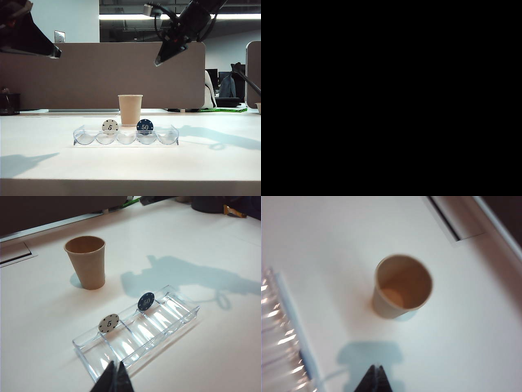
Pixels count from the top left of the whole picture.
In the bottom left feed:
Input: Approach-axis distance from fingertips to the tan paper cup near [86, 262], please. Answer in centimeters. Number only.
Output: 26.0
